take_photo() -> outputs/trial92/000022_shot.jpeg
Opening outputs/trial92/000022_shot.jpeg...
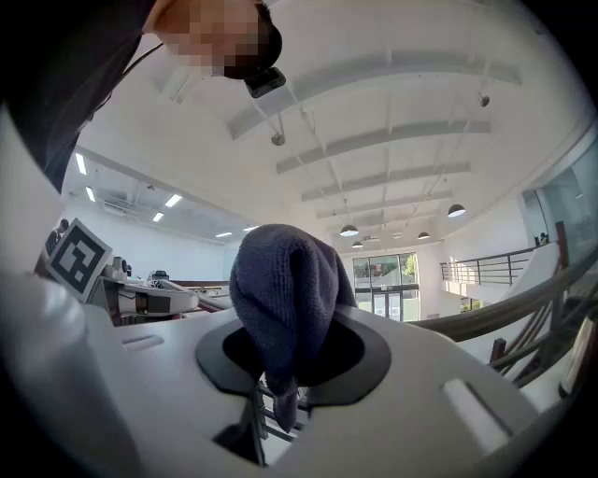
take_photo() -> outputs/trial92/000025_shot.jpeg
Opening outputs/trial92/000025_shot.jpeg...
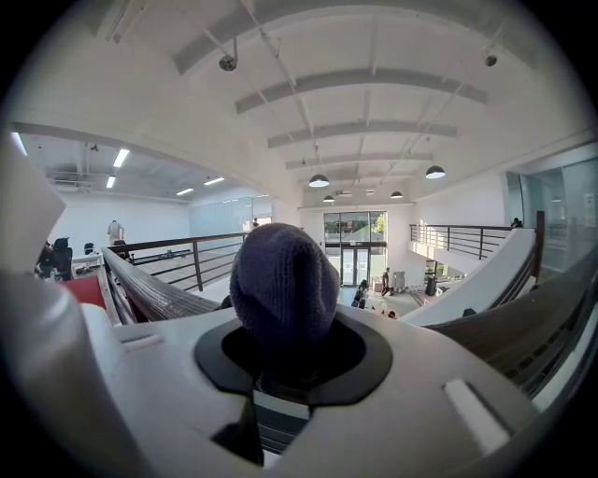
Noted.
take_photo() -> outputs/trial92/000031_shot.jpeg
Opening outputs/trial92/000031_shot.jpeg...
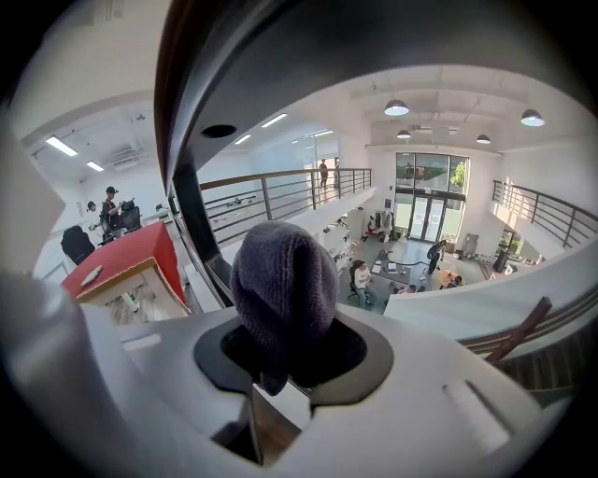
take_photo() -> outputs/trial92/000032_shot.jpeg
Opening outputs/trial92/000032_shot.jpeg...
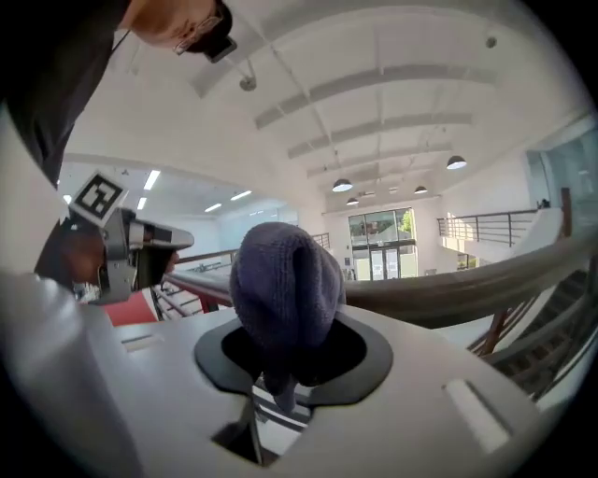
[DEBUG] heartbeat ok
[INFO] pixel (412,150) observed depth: 9.3ft
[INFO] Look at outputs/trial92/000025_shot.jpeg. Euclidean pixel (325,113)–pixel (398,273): 20.7ft
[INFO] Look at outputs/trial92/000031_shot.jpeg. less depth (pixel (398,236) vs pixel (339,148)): pixel (339,148)
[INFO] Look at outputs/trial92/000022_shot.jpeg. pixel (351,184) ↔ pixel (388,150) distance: 3.9ft
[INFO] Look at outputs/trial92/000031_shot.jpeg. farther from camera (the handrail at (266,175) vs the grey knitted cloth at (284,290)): the handrail
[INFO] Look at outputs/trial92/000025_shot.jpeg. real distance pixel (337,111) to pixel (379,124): 3.1ft
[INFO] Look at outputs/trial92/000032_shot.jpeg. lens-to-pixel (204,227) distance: 18.2ft
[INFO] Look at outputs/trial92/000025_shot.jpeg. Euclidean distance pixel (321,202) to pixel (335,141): 9.9ft
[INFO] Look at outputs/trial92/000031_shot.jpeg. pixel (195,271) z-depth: 3.6ft
